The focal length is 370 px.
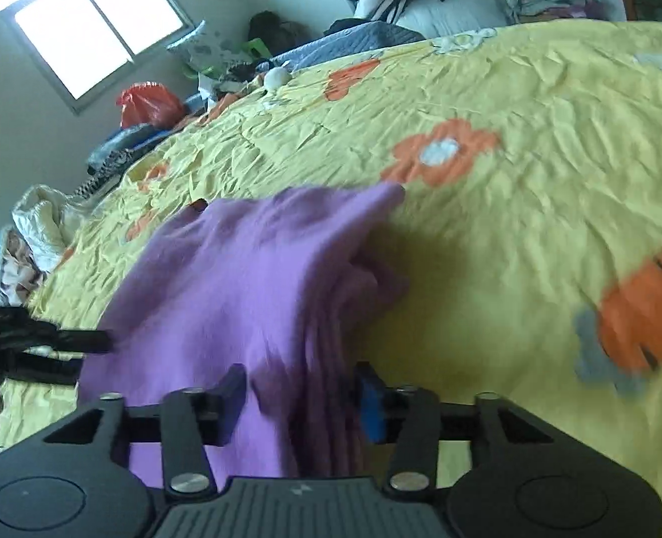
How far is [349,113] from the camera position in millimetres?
451

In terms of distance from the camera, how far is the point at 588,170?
20.5cm

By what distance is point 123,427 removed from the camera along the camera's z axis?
2.79 inches

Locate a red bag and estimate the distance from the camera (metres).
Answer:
(145, 99), 1.442 metres

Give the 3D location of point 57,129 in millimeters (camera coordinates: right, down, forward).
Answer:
(-1648, -886, 1722)

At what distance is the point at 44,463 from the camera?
0.05 meters

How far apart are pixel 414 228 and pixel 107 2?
2.82 m

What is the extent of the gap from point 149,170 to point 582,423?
2.811 ft

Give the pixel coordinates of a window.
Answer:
[89, 15]

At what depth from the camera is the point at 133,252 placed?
48.3cm

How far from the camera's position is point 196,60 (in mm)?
2151

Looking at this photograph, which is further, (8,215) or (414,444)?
(8,215)

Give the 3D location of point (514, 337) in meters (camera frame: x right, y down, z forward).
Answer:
(0.089, 0.032, 0.163)

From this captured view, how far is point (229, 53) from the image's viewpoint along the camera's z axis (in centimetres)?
223.6

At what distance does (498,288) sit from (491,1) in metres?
1.80

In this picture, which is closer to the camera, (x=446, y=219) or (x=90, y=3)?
(x=446, y=219)

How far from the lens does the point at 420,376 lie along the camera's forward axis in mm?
175

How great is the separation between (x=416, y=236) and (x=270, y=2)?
3.11 metres

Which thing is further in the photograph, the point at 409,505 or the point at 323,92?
the point at 323,92

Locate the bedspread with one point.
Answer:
(530,115)
